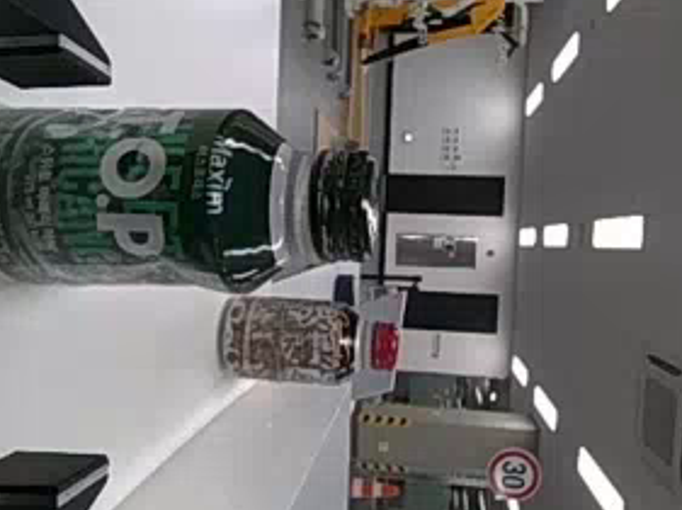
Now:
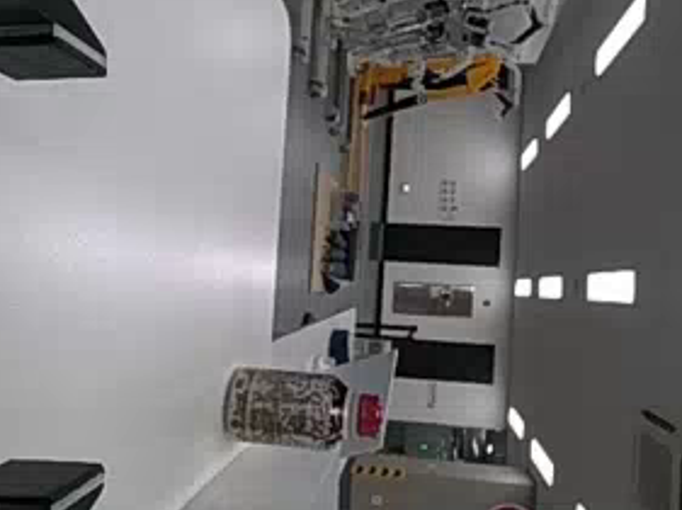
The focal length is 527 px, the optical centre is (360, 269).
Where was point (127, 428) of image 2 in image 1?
[97, 353]
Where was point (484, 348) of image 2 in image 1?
[488, 298]
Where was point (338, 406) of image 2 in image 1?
[349, 335]
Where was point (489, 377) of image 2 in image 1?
[493, 327]
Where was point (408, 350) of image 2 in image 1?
[414, 298]
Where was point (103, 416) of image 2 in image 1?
[62, 336]
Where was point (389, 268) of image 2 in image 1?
[391, 219]
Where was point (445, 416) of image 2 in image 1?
[449, 365]
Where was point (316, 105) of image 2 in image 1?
[313, 48]
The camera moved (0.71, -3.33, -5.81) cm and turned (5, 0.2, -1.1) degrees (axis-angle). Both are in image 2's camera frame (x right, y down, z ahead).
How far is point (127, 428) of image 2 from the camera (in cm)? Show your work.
Match in image 1: (97, 353)
Lens distortion: small
Corrected for the turn = (97, 353) rotated by (-5, -0.2, 1.1) degrees = (88, 396)
Shift in x = 88 - 127 = -39 px
Pixels from centre = 88 - 360 = -272 px
Depth = (focal length * move right - pixels from centre * move ahead) / shift = (527 * 0.71 - (-272) * (-5.81)) / (-39) = (374.17 - 1580.32) / (-39) = -1206.15 / (-39) = 30.9 cm
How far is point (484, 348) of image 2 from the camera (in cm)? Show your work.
Match in image 1: (488, 298)
Lens distortion: small
Corrected for the turn = (488, 298) rotated by (-5, -0.2, 1.1) degrees = (486, 347)
Shift in x = 486 - 484 = 2 px, too small to triangulate
Depth by eye: about 706.7 cm
